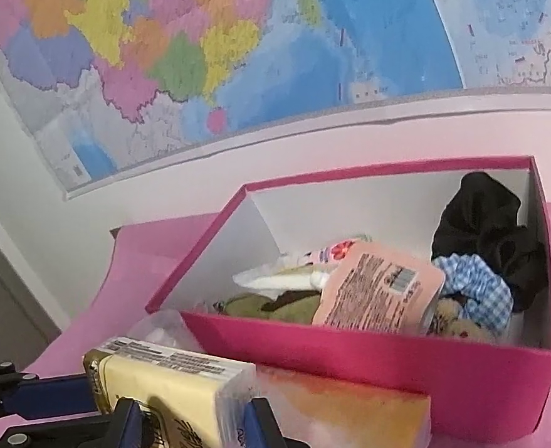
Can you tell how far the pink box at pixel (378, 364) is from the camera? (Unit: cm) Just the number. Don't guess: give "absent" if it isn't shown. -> 18.9
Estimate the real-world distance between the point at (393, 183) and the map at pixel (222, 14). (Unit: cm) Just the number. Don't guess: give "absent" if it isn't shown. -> 23.0
